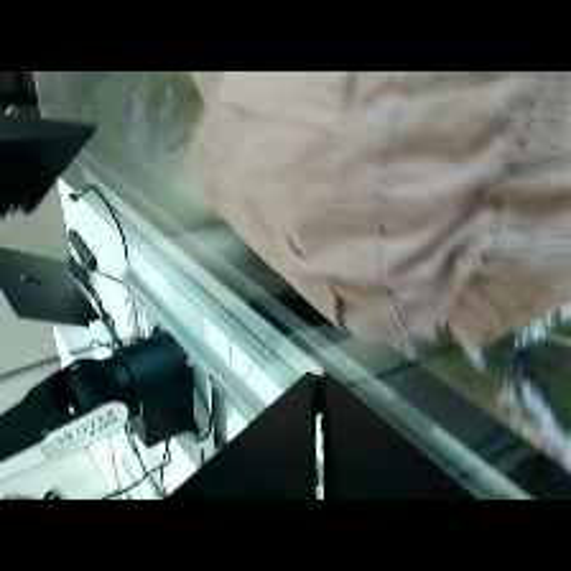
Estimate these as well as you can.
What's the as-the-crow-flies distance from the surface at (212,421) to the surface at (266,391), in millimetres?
About 143 millimetres
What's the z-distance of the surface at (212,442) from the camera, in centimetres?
About 67.7 centimetres
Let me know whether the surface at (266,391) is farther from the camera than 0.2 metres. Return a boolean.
True
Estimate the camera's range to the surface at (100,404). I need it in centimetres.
About 65.4 centimetres
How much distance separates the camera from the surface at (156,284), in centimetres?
About 65.5 centimetres
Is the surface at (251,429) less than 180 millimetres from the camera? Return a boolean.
True
